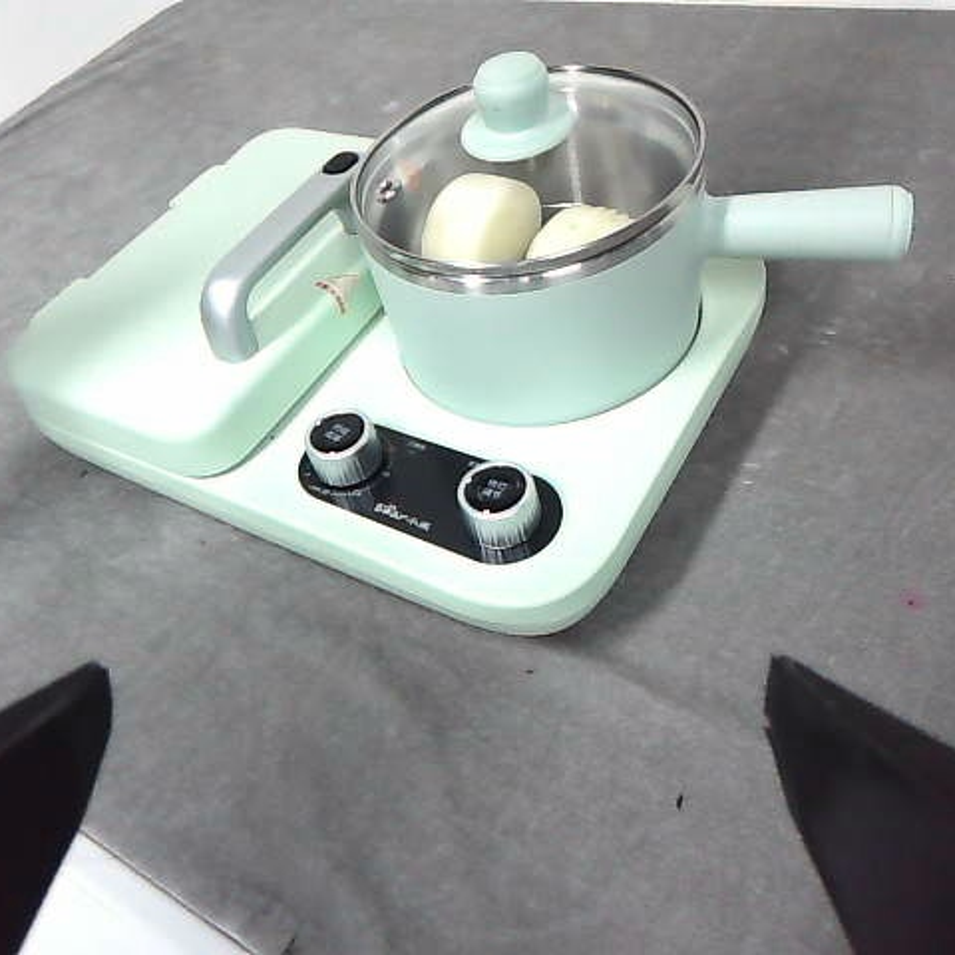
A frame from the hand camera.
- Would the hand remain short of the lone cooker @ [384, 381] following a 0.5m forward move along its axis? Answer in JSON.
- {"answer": false}
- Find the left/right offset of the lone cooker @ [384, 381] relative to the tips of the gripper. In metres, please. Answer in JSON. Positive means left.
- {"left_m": 0.027}
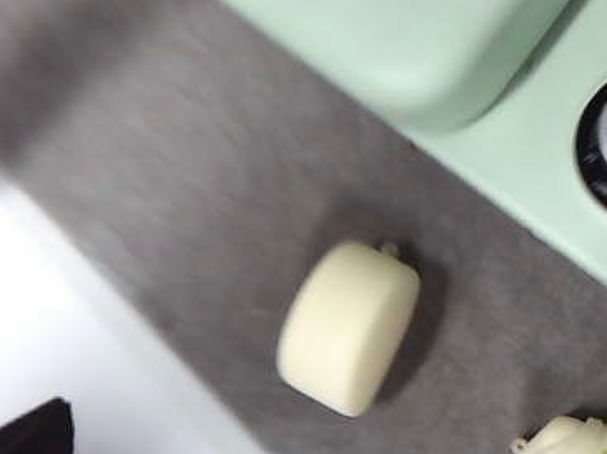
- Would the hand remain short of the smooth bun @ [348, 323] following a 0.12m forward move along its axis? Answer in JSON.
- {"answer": true}
